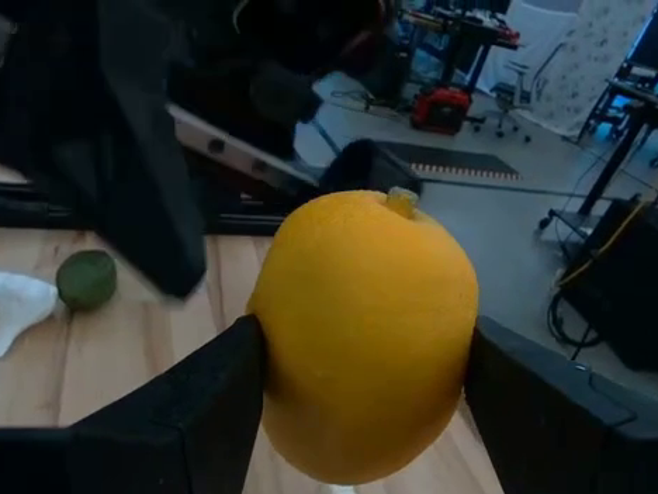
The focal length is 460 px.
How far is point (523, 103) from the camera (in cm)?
519.8
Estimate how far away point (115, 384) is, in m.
0.401
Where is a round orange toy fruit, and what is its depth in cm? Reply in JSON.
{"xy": [363, 331], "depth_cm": 8.6}
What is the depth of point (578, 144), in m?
5.201
